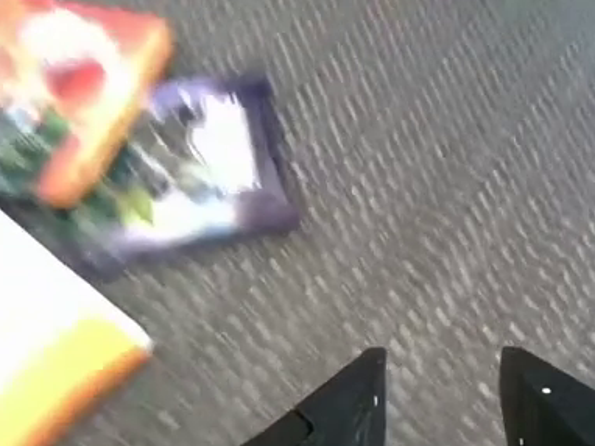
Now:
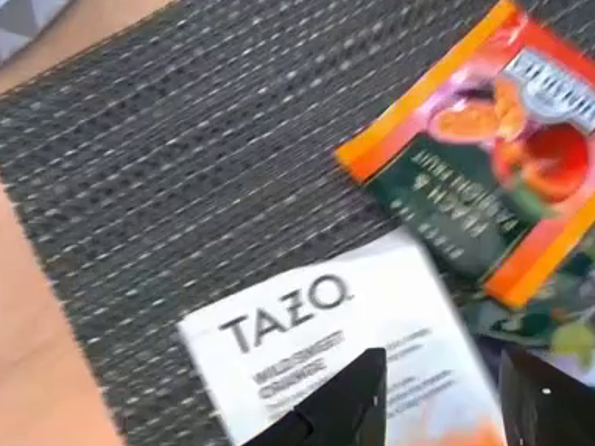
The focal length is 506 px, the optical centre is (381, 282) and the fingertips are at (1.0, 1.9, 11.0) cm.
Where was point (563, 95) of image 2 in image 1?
[59, 30]
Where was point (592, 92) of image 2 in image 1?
[83, 22]
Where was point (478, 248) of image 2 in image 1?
[24, 172]
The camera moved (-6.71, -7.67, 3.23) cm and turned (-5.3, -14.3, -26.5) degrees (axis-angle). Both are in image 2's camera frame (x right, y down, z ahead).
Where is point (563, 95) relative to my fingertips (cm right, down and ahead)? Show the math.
Same point in image 1: (59, 30)
Lens distortion: small
Corrected for the turn = (59, 30) rotated by (5.3, 14.3, 26.5) degrees = (343, -93)
Shift in x = 343 - 563 = -220 px
Pixels from centre = 343 - 381 = -38 px
Depth = (focal length * move right - pixels from centre * move ahead) / shift = (506 * (-6.71) - (-38) * 3.23) / (-220) = (-3395.26 - (-122.74)) / (-220) = -3272.52 / (-220) = 14.9 cm
Right of the camera = (x - centre x) * depth / focal length = (563 - 381) * 14.9 / 506 = 5.4 cm
Down from the camera = (y - centre y) * depth / focal length = (95 - 282) * 14.9 / 506 = -5.5 cm
From the fingertips = (right, down, depth) - fingertips = (5.4, -5.5, 14.9) - (1.0, 1.9, 11.0) = (4.4, -7.4, 3.9) cm
Between the fingers? no
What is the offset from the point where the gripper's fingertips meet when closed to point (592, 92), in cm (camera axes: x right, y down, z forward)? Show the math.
Same point in image 1: (83, 22)
Lens distortion: small
Corrected for the turn = (83, 22) rotated by (5.3, 14.3, 26.5) degrees = (366, -93)
Shift in x = 366 - 592 = -226 px
Pixels from centre = 366 - 381 = -15 px
Depth = (focal length * move right - pixels from centre * move ahead) / shift = (506 * (-6.71) - (-15) * 3.23) / (-226) = (-3395.26 - (-48.45)) / (-226) = -3346.81 / (-226) = 14.8 cm
Right of the camera = (x - centre x) * depth / focal length = (592 - 381) * 14.8 / 506 = 6.2 cm
Down from the camera = (y - centre y) * depth / focal length = (92 - 282) * 14.8 / 506 = -5.6 cm
From the fingertips = (right, down, depth) - fingertips = (6.2, -5.6, 14.8) - (1.0, 1.9, 11.0) = (5.2, -7.5, 3.8) cm
Between the fingers? no
